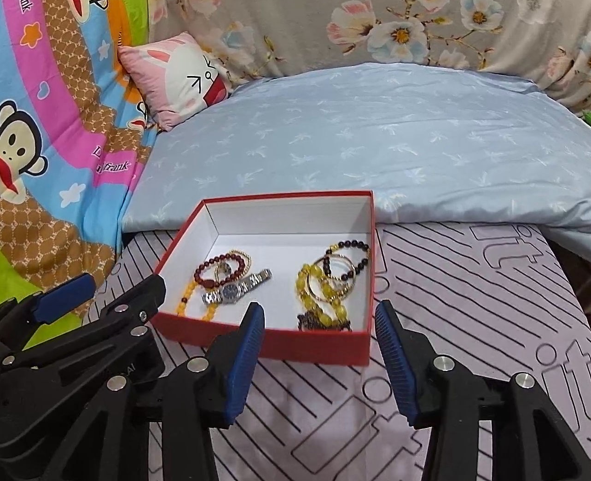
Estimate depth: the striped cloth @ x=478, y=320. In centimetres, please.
The camera is 23.6 centimetres from the striped cloth @ x=478, y=320.
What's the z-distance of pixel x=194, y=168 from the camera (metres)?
Maybe 0.528 metres.
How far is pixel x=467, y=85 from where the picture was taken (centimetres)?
Its depth is about 71.9 centimetres.
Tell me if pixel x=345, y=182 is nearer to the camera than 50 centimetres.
yes
